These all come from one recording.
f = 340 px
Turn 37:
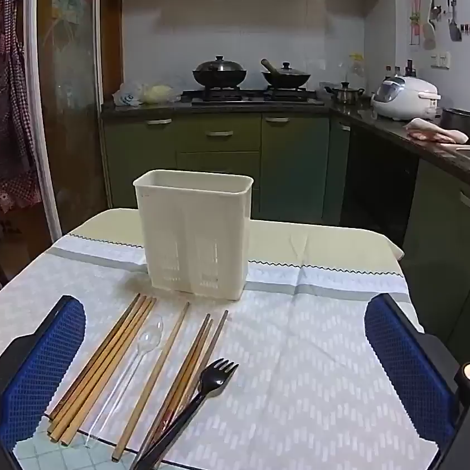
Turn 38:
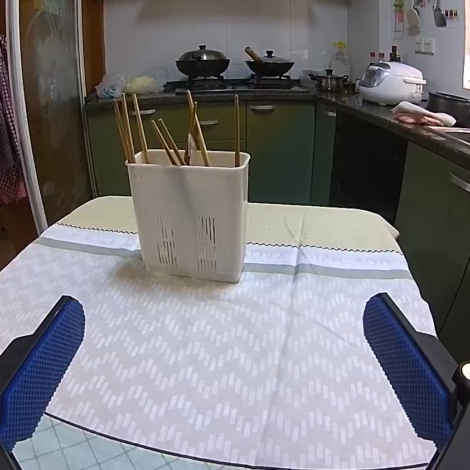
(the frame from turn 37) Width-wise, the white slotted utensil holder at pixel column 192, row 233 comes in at 13.8 centimetres.
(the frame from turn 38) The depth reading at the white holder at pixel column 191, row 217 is 40.3 centimetres.
